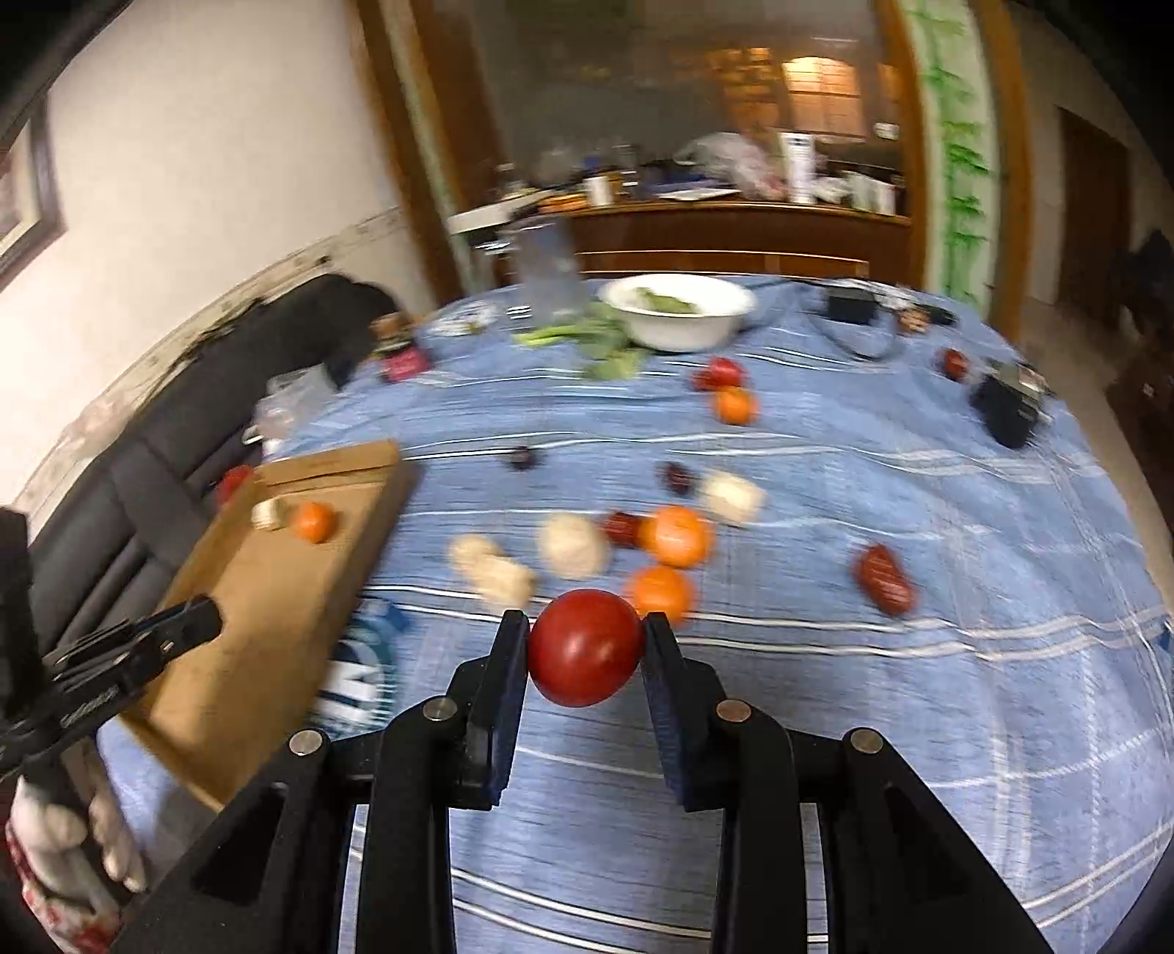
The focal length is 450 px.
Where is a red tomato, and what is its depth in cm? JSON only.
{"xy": [585, 648], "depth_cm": 10.2}
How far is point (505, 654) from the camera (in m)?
0.092
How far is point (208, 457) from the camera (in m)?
0.868
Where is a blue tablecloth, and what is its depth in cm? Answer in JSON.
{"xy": [918, 661], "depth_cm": 17.0}
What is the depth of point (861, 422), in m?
0.304
